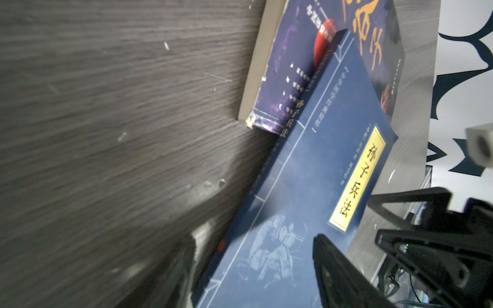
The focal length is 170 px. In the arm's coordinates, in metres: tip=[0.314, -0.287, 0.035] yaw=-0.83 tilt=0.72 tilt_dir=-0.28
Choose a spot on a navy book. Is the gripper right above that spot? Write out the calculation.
Navy book: pixel (314, 185)
Going straight down, the gripper lands at: (241, 237)
Offset right in the image ≈ 0.059 m
Offset up in the image ≈ 0.020 m
Image right, in the arm's axes = (cos(yaw), sin(yaw)) = (cos(-0.83), sin(-0.83)) = (0.675, -0.738)
Image up, in the arm's axes = (-sin(yaw), cos(yaw)) = (0.738, 0.675)
Move = offset right · image right + offset up · image up = 0.059 · (0.675, -0.738) + 0.020 · (0.738, 0.675) = (0.055, -0.030) m
Target = tip + move = (0.314, -0.287) + (0.055, -0.030) = (0.369, -0.317) m
Length of the move = √(0.055² + (-0.030)²) = 0.063 m
Lined up (within 0.02 m)? 0.063 ≥ 0.02, so no
